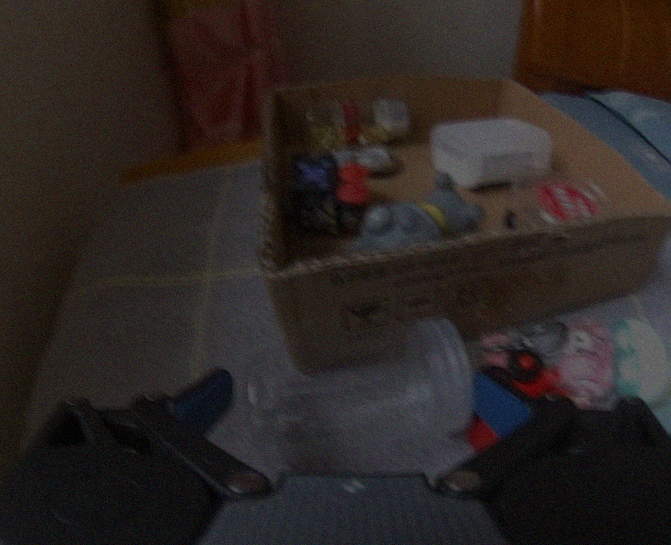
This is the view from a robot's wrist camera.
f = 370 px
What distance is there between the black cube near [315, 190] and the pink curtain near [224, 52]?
about 22.6 inches
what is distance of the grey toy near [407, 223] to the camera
about 7.2 inches
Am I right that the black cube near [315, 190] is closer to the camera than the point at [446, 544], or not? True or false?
false
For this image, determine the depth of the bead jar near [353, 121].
about 11.6 inches
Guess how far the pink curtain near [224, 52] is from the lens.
about 23.7 inches
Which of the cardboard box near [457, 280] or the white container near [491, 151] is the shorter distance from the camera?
the cardboard box
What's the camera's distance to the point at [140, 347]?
about 7.9 inches
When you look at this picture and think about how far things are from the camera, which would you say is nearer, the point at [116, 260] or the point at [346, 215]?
the point at [346, 215]
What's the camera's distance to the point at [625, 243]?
about 6.3 inches
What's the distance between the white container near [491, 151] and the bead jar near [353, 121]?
about 4.7 inches
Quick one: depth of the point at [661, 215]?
about 5.9 inches
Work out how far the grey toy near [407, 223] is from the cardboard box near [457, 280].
about 1.7 inches
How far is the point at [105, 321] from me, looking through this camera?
about 8.4 inches
